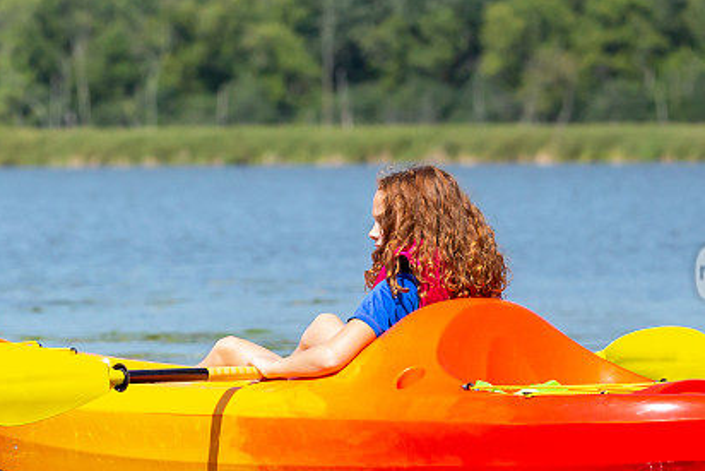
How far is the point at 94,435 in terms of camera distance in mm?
17660

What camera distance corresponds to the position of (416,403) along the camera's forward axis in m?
16.0

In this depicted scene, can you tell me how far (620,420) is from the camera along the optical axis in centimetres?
1522

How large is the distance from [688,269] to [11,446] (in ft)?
89.6

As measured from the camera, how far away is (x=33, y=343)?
18183 mm

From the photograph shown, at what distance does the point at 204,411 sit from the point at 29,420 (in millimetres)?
1143

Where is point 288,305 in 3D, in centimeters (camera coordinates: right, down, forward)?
(-59, 65, 3603)

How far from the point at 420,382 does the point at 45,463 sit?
279cm

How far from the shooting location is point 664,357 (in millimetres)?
17764

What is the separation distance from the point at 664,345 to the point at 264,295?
21.0 metres

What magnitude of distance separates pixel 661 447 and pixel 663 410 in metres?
0.22

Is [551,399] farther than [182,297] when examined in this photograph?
No

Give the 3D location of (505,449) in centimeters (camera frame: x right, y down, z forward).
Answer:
(62, 86, 1574)

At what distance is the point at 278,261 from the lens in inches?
1949

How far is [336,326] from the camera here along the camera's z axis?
1669 cm

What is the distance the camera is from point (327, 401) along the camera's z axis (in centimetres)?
1637

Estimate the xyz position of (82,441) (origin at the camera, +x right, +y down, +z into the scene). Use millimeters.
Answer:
(-1225, 933, 17754)

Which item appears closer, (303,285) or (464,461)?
(464,461)

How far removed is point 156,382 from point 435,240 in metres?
2.23

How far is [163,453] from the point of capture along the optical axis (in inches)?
679
